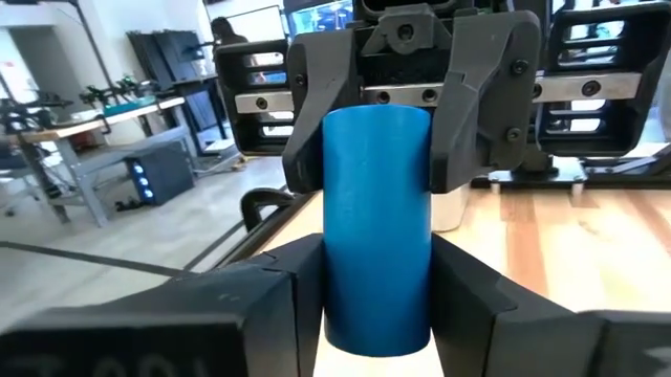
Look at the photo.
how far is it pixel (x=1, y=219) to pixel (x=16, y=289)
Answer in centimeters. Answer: Going straight from pixel (x=1, y=219) to pixel (x=16, y=289) covers 189.9 centimeters.
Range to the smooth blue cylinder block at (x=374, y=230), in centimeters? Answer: From the viewpoint of this photo, the smooth blue cylinder block at (x=374, y=230) is 8.6 centimeters away.
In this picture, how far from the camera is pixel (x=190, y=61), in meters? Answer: In camera coordinates, pixel (x=190, y=61) has a depth of 4.001 meters.
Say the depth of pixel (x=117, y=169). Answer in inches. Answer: The camera sees pixel (x=117, y=169) at a depth of 124.0 inches.
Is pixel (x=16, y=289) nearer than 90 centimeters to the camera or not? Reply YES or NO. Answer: NO.
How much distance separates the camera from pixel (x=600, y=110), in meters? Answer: The distance between the lens and pixel (x=600, y=110) is 0.144 meters.
